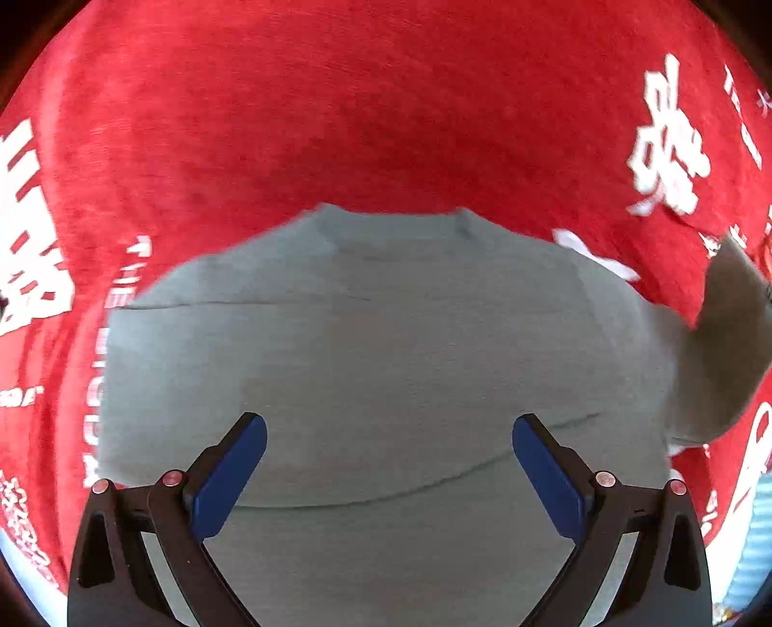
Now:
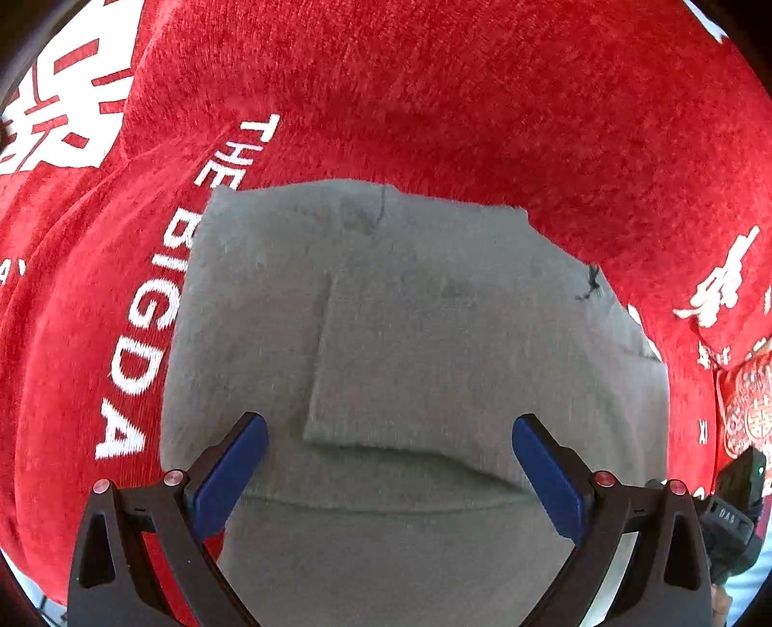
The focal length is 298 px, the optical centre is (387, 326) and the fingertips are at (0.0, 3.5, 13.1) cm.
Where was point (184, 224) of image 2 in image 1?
[104, 337]
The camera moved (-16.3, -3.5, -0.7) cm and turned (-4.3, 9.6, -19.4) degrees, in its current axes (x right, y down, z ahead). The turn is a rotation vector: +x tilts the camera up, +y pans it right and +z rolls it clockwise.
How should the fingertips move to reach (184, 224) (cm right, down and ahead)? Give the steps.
In image 1: (104, 337)
Lens distortion: too large to triangulate
Estimated depth ≈ 15.0 cm
Right of the camera ≈ -13.1 cm
Down from the camera ≈ -6.5 cm
From the fingertips = (right, down, depth) − fingertips = (-13.1, -6.5, 15.0) − (0.0, 3.5, 13.1) = (-13.1, -10.0, 1.9) cm
Is that point where the fingertips would close? no
